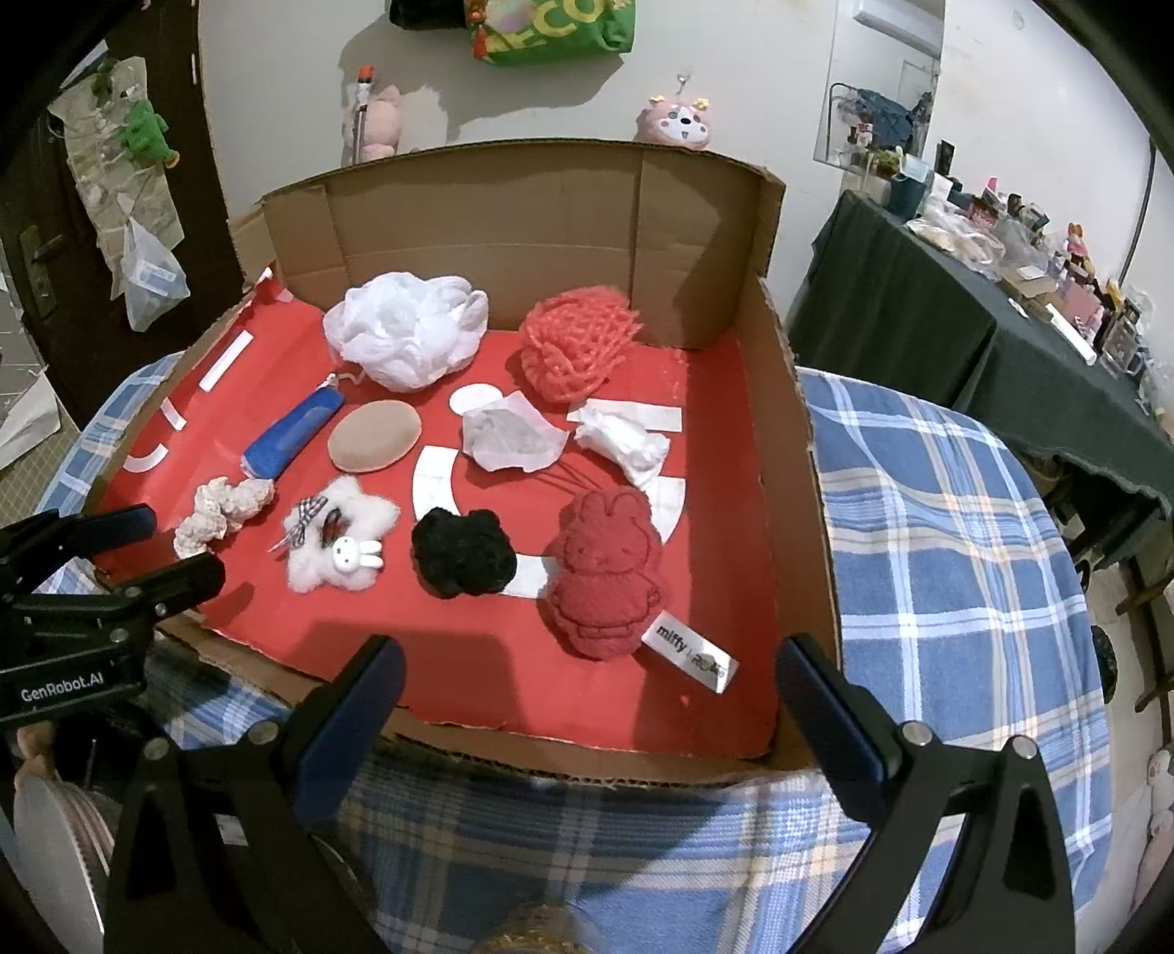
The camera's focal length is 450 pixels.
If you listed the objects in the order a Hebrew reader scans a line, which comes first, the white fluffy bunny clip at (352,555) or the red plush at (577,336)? the red plush
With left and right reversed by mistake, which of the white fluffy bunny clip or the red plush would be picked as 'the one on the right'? the white fluffy bunny clip
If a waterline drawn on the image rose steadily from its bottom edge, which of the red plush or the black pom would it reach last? the red plush
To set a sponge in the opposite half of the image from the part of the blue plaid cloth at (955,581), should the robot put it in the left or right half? left
